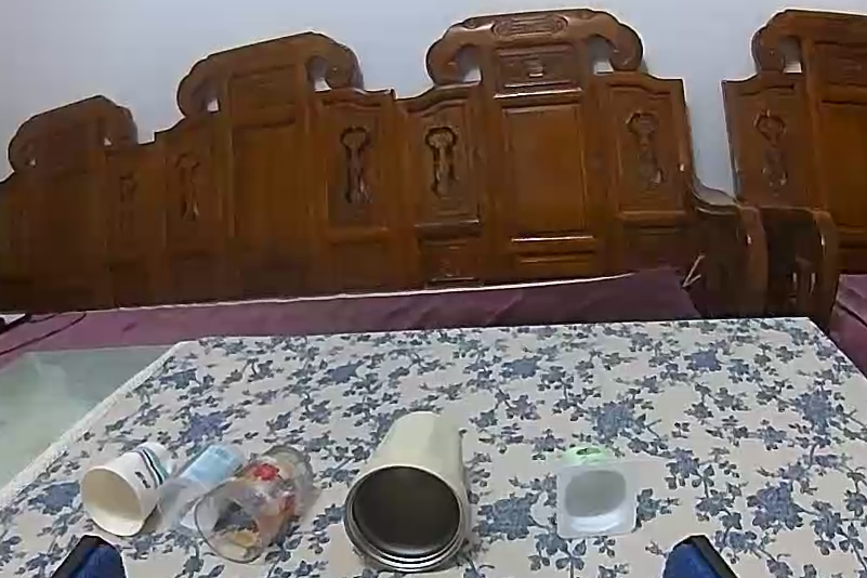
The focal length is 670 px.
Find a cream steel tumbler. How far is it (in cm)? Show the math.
Position in the image: (411, 494)
Edge pixels: (345, 501), (468, 485)
Size in the image = √((468 − 345)² + (501 − 485)²) = 124 px
Real size ≈ 9.1 cm
Depth = focal length × real size / size in the image = 670 × 9.1 / 124 = 49.2 cm
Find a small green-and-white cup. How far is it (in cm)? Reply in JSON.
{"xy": [595, 497], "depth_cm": 48.6}
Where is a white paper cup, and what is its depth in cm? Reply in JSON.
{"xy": [122, 488], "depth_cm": 55.8}
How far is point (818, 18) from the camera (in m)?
1.218
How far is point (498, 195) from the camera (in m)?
1.543
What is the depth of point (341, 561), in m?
0.509
